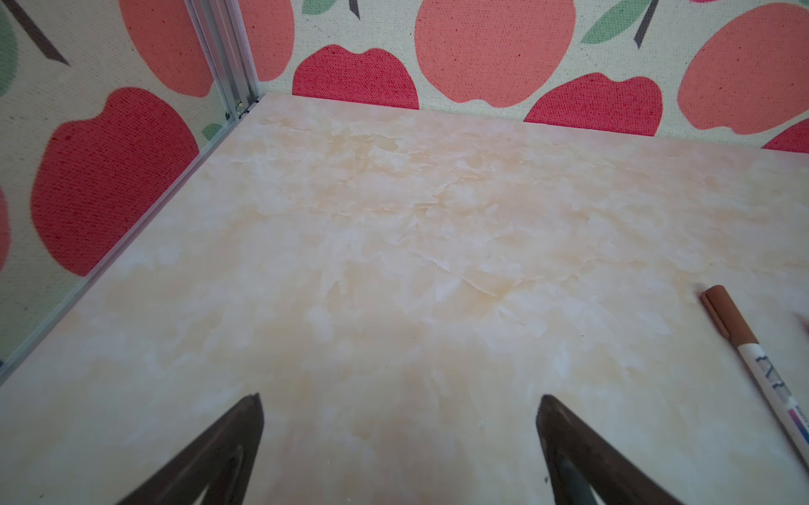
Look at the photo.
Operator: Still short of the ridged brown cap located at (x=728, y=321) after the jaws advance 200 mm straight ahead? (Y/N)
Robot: N
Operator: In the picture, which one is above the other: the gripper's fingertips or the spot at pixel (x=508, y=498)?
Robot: the gripper's fingertips
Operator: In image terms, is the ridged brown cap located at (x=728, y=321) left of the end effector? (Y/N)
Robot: N
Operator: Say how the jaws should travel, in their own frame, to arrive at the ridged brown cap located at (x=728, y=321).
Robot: right 228 mm, down 42 mm, forward 87 mm
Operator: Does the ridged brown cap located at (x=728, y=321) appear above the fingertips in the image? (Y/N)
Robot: Y
